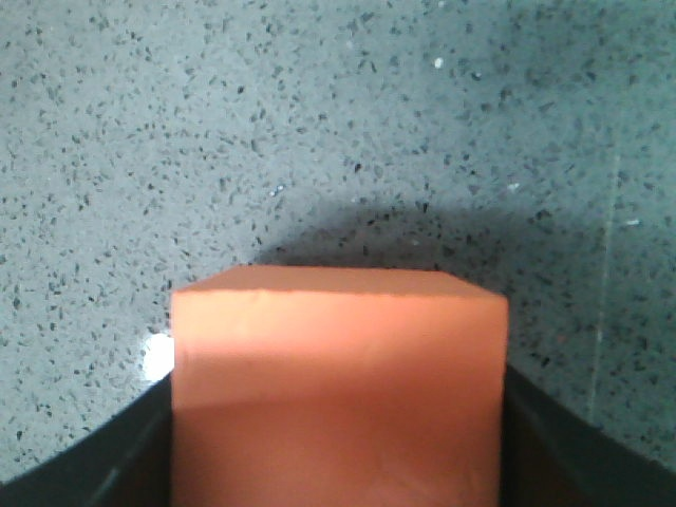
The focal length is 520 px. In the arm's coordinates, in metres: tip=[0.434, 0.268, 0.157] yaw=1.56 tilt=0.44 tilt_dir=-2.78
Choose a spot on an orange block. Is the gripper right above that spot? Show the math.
Orange block: at (332, 386)
Spot straight below the gripper: (347, 384)
Offset right in the image ~ 0.002 m
Offset up in the image ~ 0.005 m
Image right, in the arm's axes = (cos(yaw), sin(yaw)) = (cos(1.56), sin(1.56)) = (0.011, 1.000)
Image up, in the arm's axes = (-sin(yaw), cos(yaw)) = (-1.000, 0.011)
Move = offset right * image right + offset up * image up = 0.002 * (0.011, 1.000) + 0.005 * (-1.000, 0.011) = (-0.005, 0.002) m
Goal = tip + move = (0.434, 0.268) + (-0.005, 0.002) = (0.429, 0.270) m
Distance to move = sqrt((-0.005)**2 + 0.002**2) = 0.005 m
Lined up (within 0.02 m)? 0.005 < 0.02, so yes
